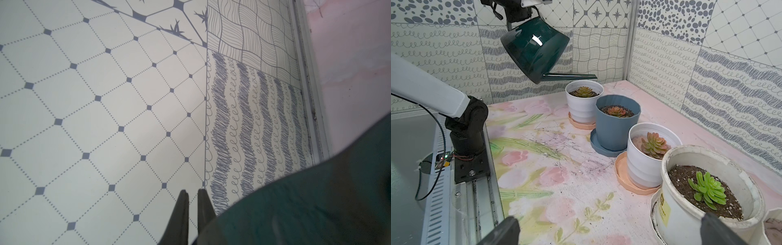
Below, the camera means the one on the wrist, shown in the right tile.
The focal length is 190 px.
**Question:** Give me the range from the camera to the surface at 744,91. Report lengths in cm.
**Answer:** Estimated at 58.2 centimetres.

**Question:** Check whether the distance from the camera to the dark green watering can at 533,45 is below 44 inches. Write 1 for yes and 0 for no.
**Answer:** 1

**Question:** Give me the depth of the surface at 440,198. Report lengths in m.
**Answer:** It's roughly 0.453 metres from the lens.

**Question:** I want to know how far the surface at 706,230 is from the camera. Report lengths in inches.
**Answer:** Its depth is about 3.4 inches.

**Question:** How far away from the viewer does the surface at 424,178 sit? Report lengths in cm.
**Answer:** 49.4 centimetres or so.

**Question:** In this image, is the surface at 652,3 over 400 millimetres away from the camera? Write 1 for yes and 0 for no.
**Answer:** 1

